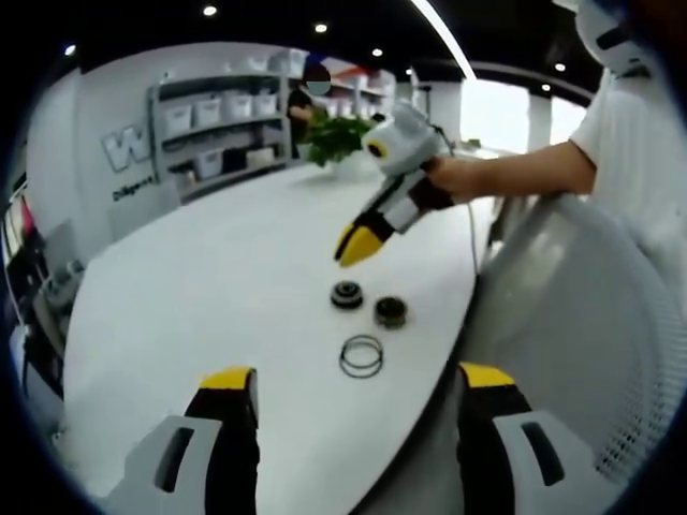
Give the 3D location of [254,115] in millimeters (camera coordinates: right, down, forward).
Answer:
(-989, -1527, 1830)

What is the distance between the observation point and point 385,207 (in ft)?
0.767

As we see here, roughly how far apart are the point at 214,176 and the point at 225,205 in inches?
63.18

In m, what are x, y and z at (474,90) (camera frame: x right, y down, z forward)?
(2.667, -3.744, 3.315)

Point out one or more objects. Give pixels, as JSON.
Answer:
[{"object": "rings", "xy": [362, 355]}]

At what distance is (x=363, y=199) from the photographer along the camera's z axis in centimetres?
68.4

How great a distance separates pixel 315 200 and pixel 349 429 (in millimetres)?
655

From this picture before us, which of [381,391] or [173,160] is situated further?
[173,160]

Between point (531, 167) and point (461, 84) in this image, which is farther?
point (461, 84)

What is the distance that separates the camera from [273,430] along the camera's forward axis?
15.6cm

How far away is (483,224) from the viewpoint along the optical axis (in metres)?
0.512

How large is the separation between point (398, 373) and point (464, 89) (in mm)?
5633

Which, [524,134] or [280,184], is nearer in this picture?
[280,184]

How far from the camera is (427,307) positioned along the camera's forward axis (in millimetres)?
286

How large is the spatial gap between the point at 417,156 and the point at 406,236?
252mm

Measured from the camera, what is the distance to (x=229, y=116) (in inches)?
63.44

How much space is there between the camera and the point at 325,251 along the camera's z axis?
0.417 metres

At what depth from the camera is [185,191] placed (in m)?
1.624
